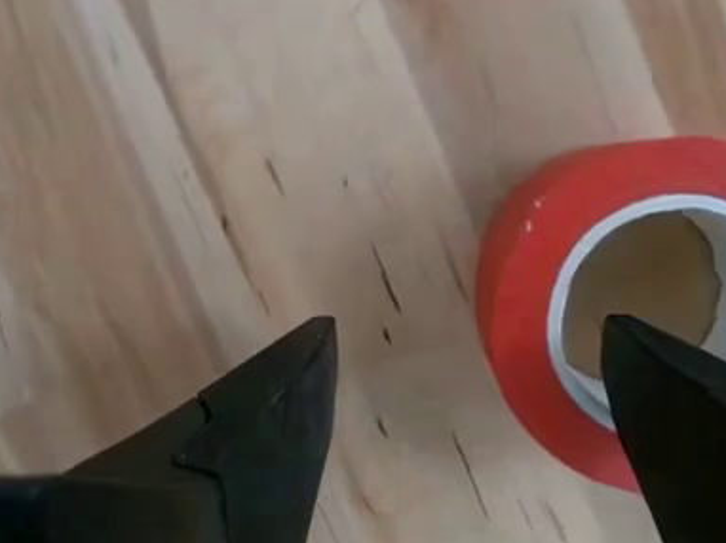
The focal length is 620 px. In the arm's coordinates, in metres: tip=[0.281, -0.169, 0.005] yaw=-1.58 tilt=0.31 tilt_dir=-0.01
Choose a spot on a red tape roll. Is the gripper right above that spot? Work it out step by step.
Red tape roll: at (605, 185)
Going straight down, the gripper lands at: (479, 338)
Error right in the image ≈ 0.020 m
Error up in the image ≈ 0.027 m
Image right, in the arm's axes = (cos(yaw), sin(yaw)) = (cos(-1.58), sin(-1.58)) = (-0.009, -1.000)
Image up, in the arm's axes = (-sin(yaw), cos(yaw)) = (1.000, -0.009)
Move = error right × image right + error up × image up = 0.020 × (-0.009, -1.000) + 0.027 × (1.000, -0.009) = (0.027, -0.020) m
New position = tip + move = (0.281, -0.169) + (0.027, -0.020) = (0.308, -0.189) m
Distance to move = √(0.027² + (-0.020)²) = 0.034 m
Lined up (within 0.02 m)? 0.034 ≥ 0.02, so no
